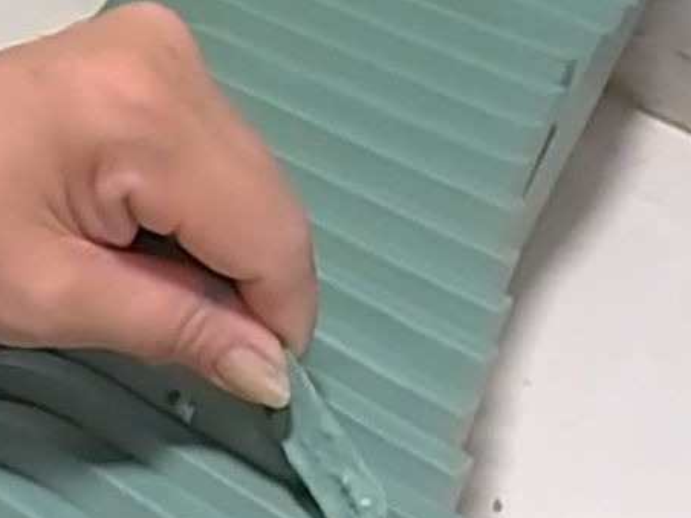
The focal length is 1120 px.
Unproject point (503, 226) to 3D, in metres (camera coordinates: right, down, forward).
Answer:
(0.042, -0.009, 0.306)

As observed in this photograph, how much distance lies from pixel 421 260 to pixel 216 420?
70 millimetres

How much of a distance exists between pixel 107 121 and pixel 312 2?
0.167m

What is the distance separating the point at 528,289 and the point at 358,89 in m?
0.136

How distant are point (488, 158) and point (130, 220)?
5.11 inches

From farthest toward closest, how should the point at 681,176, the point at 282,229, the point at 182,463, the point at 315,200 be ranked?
the point at 681,176
the point at 315,200
the point at 182,463
the point at 282,229

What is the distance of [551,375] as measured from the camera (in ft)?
1.380

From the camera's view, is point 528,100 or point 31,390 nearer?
point 31,390

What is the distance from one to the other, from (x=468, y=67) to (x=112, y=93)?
0.159 meters

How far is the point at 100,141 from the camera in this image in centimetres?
20.4

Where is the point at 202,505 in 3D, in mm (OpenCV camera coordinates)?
(-34, 58, 262)

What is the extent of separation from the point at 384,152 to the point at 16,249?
0.137 metres

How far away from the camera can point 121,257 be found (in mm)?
224

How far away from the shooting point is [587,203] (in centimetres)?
46.4

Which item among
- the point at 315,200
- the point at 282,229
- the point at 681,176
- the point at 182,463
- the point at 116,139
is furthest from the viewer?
the point at 681,176

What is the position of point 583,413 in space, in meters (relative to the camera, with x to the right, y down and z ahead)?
(0.084, 0.055, 0.411)

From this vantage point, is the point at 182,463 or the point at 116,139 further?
the point at 182,463

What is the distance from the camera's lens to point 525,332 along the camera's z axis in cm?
42.8

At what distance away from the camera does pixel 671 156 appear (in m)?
0.481

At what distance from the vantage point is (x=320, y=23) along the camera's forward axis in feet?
1.157

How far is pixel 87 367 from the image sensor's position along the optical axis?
0.284 meters

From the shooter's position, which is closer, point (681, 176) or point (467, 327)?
point (467, 327)

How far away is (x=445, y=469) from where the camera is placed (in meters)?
0.266
